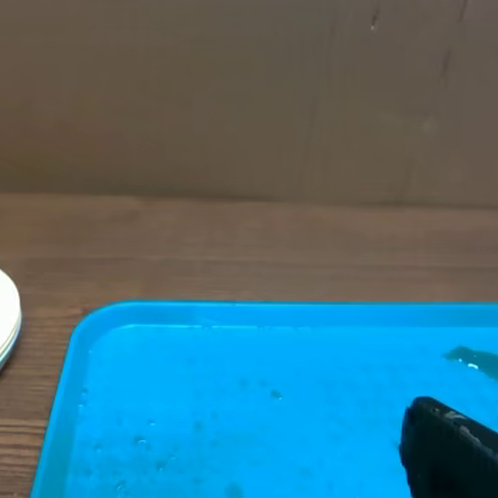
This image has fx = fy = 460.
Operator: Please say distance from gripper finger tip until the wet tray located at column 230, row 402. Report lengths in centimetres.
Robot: 22.5 centimeters.
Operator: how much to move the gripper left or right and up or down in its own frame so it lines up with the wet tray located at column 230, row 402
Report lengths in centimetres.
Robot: Right: 3.3 centimeters / down: 15.3 centimeters.
